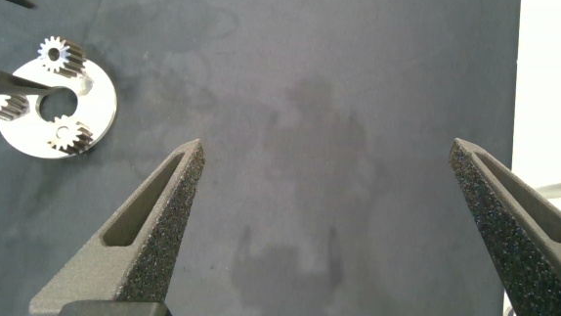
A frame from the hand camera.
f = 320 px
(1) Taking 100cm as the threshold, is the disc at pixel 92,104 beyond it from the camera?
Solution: no
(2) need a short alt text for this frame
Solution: Wrist-camera view of an open two-finger gripper over a dark surface, with a round plate carrying small gears at the upper left.
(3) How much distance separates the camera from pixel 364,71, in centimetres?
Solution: 44.6cm
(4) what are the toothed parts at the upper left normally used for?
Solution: They're gears, normally used to transmit rotation and change speed or torque between shafts.
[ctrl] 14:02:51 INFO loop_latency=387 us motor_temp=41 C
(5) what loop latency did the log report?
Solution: 387 us
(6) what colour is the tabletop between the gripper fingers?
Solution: It's dark grey.
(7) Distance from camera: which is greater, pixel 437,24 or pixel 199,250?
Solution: pixel 437,24
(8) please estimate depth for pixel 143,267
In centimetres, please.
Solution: 7.8cm
